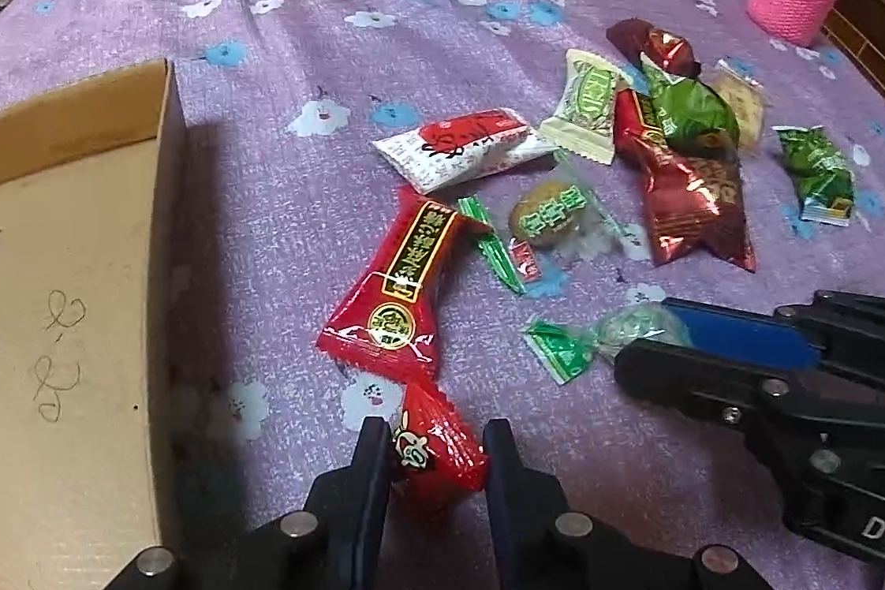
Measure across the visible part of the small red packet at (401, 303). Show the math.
Actual size ~ 5.5 cm
Edges: (368, 371), (450, 207)
Size in pixels = sqrt((450 - 368)**2 + (371 - 207)**2) = 183 px
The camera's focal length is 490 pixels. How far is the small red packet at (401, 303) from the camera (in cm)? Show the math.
Distance = focal length * actual size / size in pixels = 490 * 5.5 / 183 = 14.7 cm
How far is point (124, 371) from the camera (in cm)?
12.7
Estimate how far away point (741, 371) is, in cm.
10.5
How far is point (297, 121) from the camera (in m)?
0.187
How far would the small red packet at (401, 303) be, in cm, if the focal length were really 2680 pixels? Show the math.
Distance = focal length * actual size / size in pixels = 2680 * 5.5 / 183 = 80.5 cm
